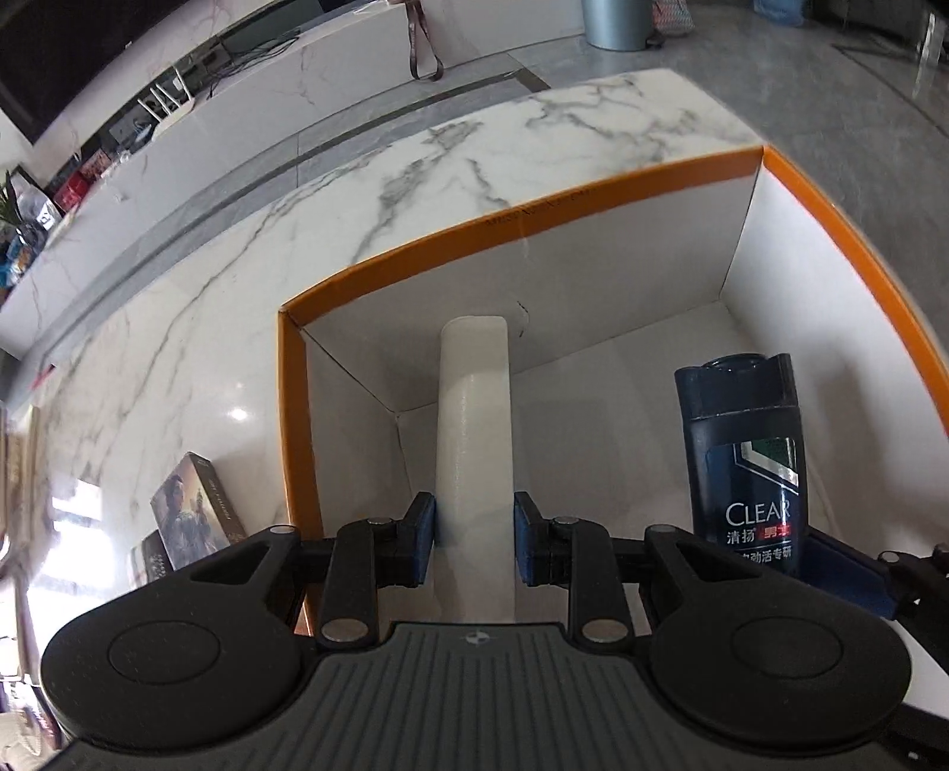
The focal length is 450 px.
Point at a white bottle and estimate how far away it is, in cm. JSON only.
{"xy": [473, 426], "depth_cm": 15.1}
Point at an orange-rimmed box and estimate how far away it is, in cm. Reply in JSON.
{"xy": [593, 196], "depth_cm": 15.2}
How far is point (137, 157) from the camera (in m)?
1.005
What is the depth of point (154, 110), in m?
1.022
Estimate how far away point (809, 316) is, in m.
0.162
